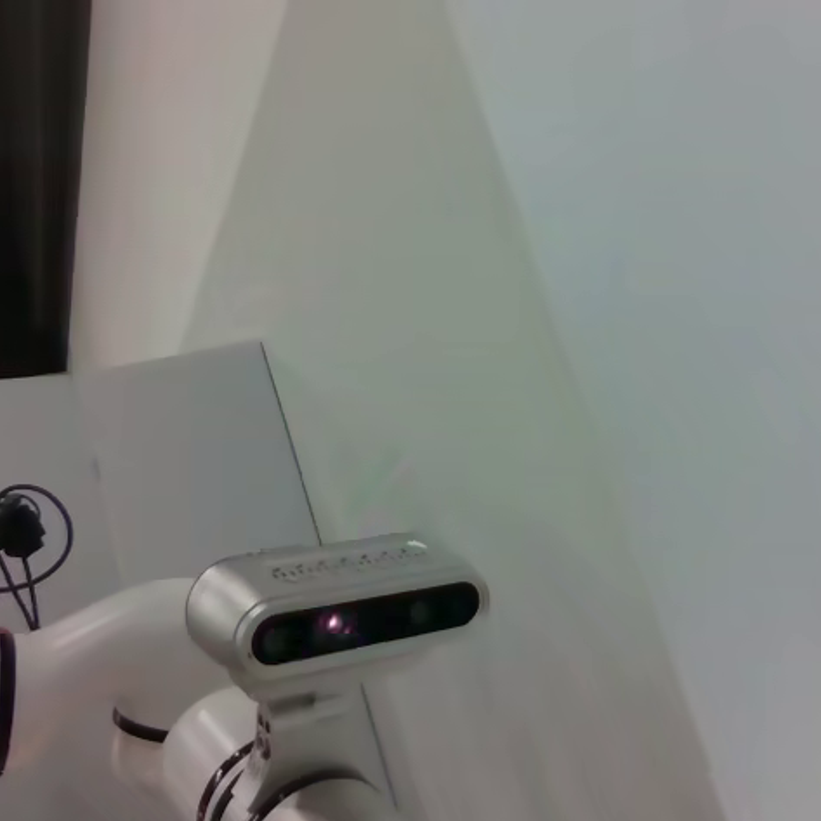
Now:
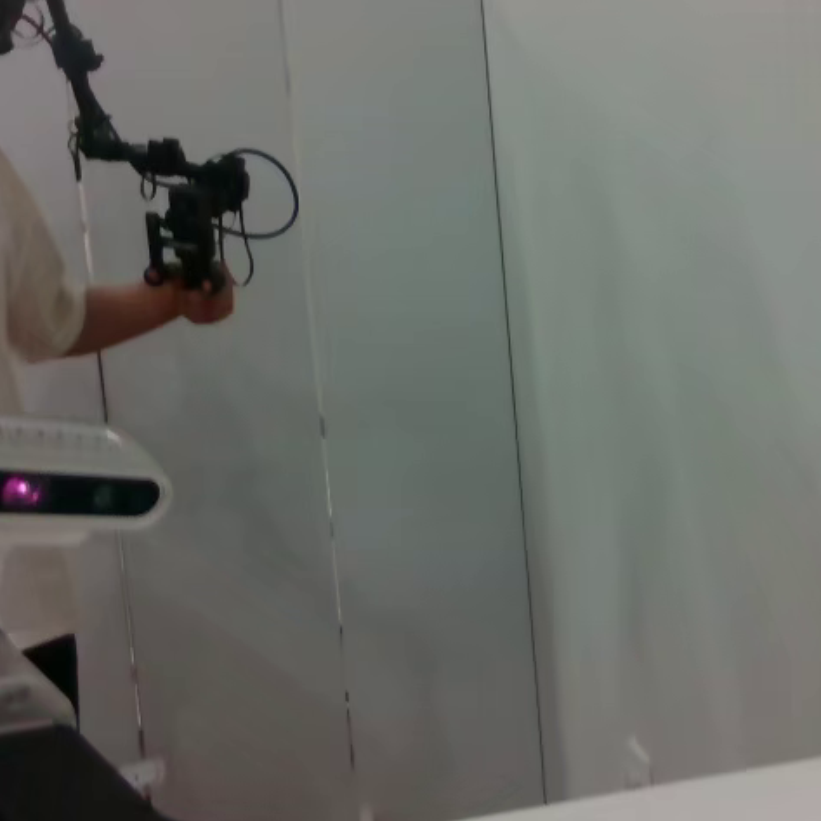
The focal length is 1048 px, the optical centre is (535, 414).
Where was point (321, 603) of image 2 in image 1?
out of view
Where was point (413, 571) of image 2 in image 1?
out of view
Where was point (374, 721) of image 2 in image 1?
out of view
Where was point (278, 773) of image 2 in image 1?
out of view
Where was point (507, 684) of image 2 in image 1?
out of view
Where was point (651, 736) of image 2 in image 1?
out of view
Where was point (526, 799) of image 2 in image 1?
out of view
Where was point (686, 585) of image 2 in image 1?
out of view
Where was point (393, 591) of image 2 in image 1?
out of view
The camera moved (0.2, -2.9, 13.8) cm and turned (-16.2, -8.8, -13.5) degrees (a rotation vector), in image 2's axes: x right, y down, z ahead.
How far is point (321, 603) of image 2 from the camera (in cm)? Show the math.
In image 1: out of view, so can't triangulate
Estimated depth ≈ 193.4 cm
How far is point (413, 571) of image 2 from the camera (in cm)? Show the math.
In image 1: out of view, so can't triangulate
Estimated depth ≈ 194.4 cm
